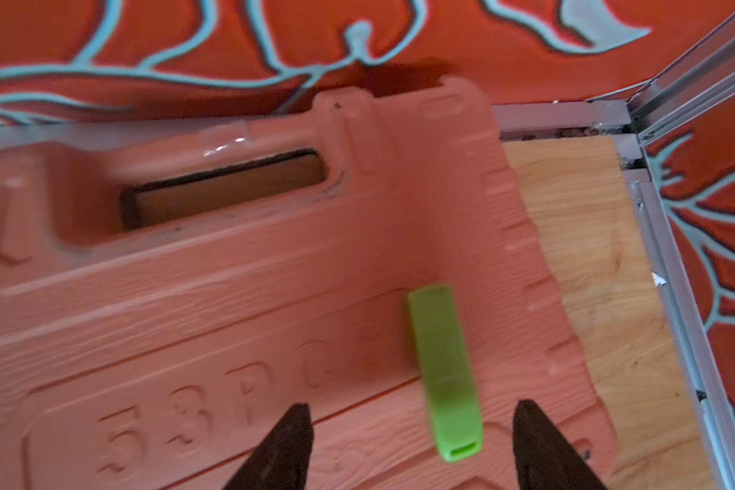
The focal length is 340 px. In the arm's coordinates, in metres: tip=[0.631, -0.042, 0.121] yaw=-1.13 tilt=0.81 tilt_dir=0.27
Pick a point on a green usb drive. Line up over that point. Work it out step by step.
Green usb drive: pixel (442, 362)
Where the gripper would land: (398, 402)
Error right in the image ≈ 0.017 m
Error up in the image ≈ 0.014 m
Image right, in the arm's axes = (cos(yaw), sin(yaw)) = (cos(-1.13), sin(-1.13)) = (0.427, -0.904)
Image up, in the arm's axes = (-sin(yaw), cos(yaw)) = (0.904, 0.427)
Move = error right · image right + error up · image up = 0.017 · (0.427, -0.904) + 0.014 · (0.904, 0.427) = (0.020, -0.009) m
New position = tip + move = (0.631, -0.042) + (0.020, -0.009) = (0.651, -0.051) m
Length of the move = √(0.020² + (-0.009)²) = 0.022 m
Lined up to begin with (within 0.02 m)? 0.022 ≥ 0.02, so no
